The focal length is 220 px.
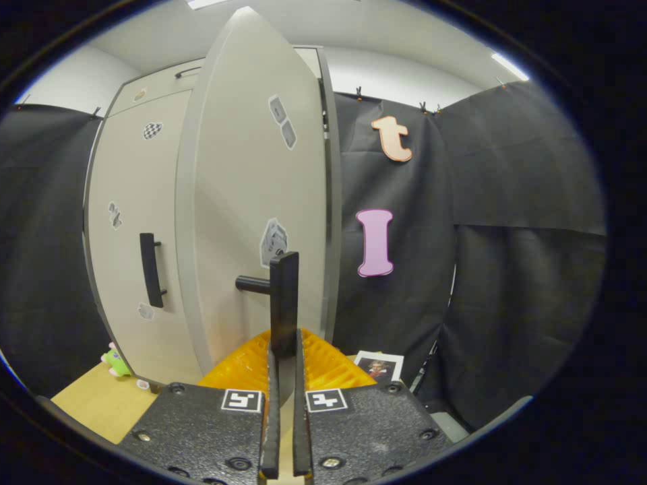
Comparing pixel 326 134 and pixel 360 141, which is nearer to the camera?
pixel 326 134

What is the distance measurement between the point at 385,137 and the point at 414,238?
54.4 cm

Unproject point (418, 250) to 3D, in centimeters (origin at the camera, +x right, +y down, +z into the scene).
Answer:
(44.6, 4.1, 94.6)

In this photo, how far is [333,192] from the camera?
0.313 metres

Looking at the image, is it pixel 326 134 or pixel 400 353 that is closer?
pixel 326 134

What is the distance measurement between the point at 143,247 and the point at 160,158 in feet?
0.600

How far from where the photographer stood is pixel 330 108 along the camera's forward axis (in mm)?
302

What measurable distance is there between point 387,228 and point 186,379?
36.48 inches

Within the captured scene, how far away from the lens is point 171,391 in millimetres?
45

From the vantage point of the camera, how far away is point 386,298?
0.953 m

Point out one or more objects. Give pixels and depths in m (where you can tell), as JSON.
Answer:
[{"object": "green toy", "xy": [116, 362]}, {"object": "printed card", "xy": [379, 366], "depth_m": 0.610}]

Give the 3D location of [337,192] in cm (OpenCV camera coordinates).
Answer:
(2.4, -8.5, 31.7)

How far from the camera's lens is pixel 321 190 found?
288 millimetres

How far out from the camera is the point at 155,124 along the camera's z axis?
261 millimetres

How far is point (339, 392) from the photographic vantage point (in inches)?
2.46

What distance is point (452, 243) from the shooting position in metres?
0.954

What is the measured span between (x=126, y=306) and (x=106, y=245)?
0.153 meters

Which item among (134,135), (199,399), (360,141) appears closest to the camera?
(199,399)
